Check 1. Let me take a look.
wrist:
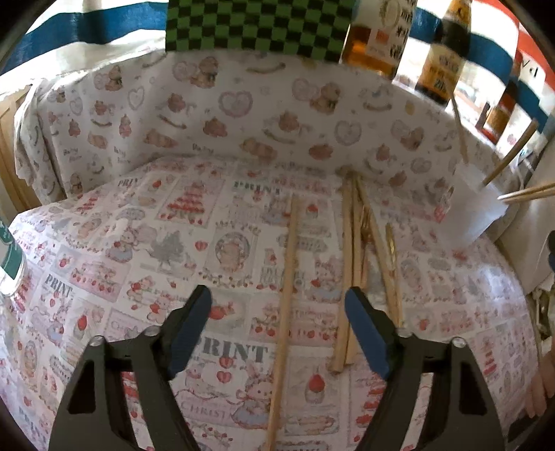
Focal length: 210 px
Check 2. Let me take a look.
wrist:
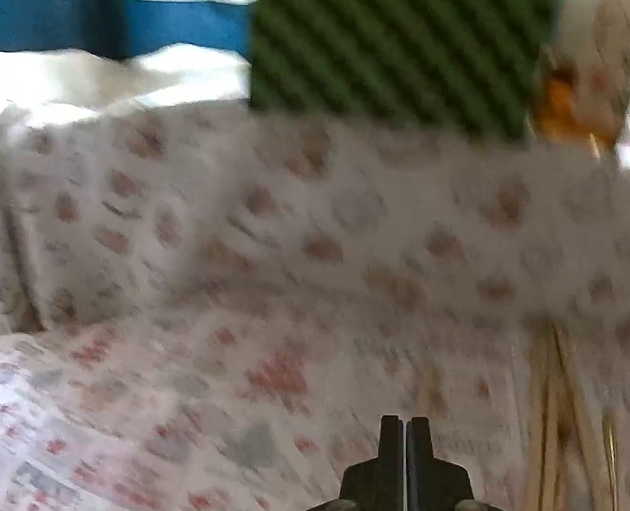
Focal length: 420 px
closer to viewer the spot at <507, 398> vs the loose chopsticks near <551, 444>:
The loose chopsticks near <551, 444>
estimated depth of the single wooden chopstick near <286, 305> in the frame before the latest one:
15 centimetres
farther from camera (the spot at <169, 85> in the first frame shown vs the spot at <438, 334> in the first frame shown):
The spot at <169, 85> in the first frame shown
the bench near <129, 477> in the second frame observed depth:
18 centimetres
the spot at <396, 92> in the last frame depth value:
23 centimetres
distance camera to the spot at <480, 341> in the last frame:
28 centimetres
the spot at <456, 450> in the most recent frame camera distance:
20 centimetres
